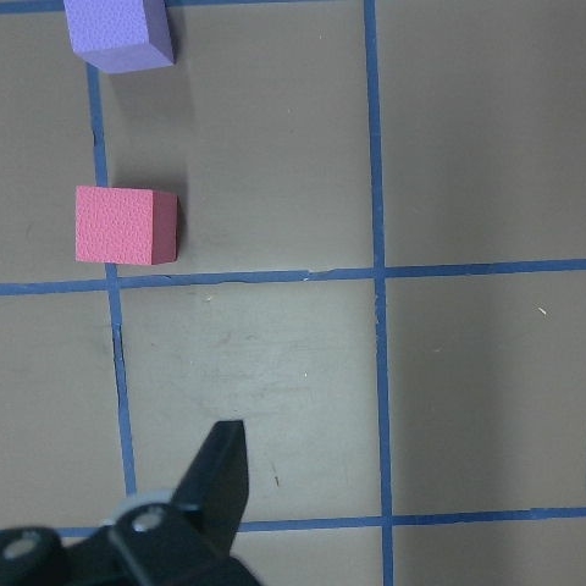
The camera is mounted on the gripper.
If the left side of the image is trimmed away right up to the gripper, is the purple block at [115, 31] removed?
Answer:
yes
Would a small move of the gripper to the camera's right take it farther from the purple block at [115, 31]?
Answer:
yes
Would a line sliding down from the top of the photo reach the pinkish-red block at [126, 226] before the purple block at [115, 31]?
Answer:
no
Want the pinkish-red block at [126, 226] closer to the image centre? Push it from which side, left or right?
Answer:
left
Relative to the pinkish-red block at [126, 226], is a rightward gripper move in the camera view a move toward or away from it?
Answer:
away from
